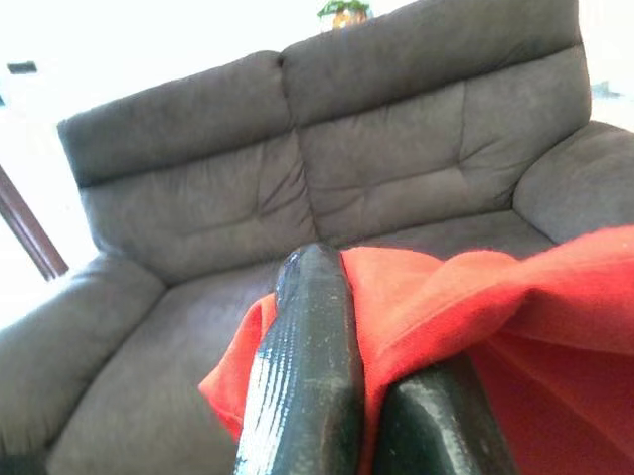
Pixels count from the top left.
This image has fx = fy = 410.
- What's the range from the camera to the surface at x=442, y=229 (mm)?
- Approximately 935 millimeters.
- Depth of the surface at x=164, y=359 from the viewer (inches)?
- Looks like 31.6 inches.
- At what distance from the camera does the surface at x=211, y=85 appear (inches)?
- Somewhere near 39.6 inches.
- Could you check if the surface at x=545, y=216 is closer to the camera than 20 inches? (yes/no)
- No
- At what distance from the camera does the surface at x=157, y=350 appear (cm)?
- That's 83.8 centimeters.
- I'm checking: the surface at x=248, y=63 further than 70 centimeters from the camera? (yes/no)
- Yes
